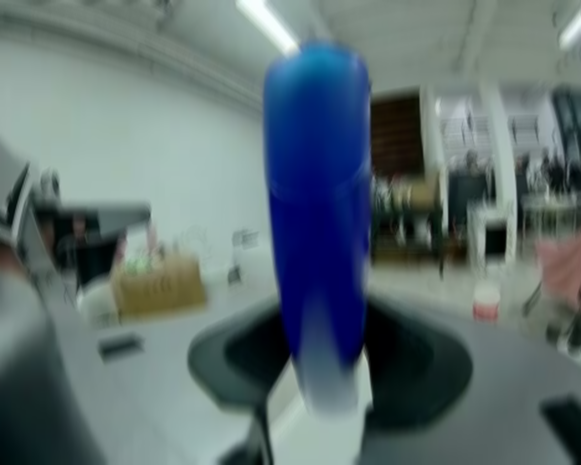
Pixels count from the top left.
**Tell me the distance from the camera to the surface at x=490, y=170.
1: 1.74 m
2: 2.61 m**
1

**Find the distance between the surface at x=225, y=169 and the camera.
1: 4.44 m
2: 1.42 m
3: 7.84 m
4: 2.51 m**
4

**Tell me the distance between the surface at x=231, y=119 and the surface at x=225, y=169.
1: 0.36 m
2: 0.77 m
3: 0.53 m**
2

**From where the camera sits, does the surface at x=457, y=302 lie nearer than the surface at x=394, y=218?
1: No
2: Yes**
2

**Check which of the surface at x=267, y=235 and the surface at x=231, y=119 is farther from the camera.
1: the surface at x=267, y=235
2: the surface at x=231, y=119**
1

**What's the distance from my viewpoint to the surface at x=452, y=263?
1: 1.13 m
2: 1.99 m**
2

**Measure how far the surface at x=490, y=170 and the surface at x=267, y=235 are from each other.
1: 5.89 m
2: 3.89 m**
2

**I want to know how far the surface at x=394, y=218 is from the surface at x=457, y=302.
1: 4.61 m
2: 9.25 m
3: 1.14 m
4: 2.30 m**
3

